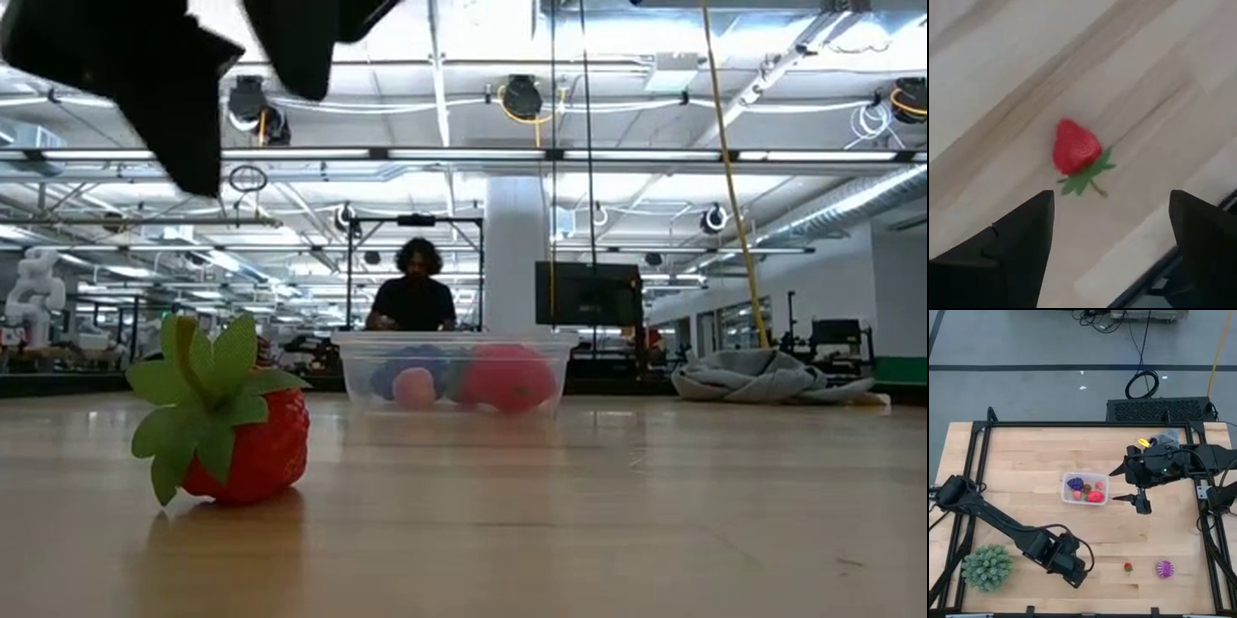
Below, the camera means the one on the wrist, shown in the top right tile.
**Left or right: where is the strawberry at pixel [1075, 149] relative to the jaws?**
left

**Checking: how far is the strawberry at pixel [1075, 149] from my camera right now, in millimeters? Just the number.**
163

**Looking at the wrist camera feed, what's the up/down separation between the strawberry at pixel [1075, 149] and the gripper's pointing line, in millimeters? Just the number. Positive means down.**
-3

